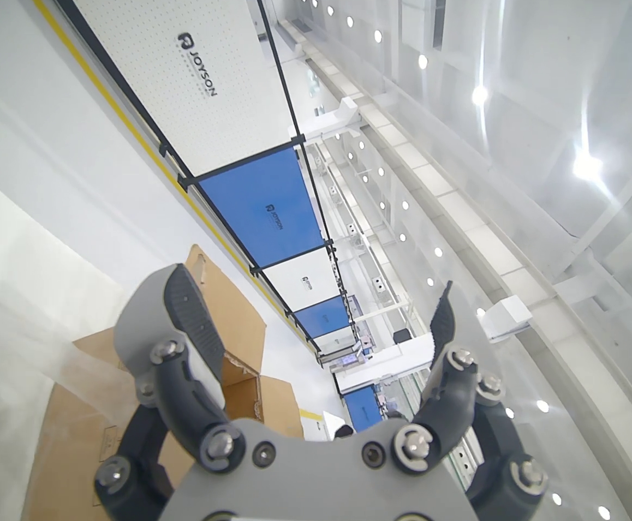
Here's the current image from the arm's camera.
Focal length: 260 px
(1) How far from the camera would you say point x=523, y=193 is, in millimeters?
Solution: Depth: 4644 mm.
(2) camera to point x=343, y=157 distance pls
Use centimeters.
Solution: Point x=343, y=157 sits about 879.7 cm away.
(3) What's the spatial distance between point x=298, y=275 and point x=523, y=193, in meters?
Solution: That's roughly 4.412 m.
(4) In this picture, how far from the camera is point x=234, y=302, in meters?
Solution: 0.514 m.
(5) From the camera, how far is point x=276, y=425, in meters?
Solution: Looks like 0.529 m.
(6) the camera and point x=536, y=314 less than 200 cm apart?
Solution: no
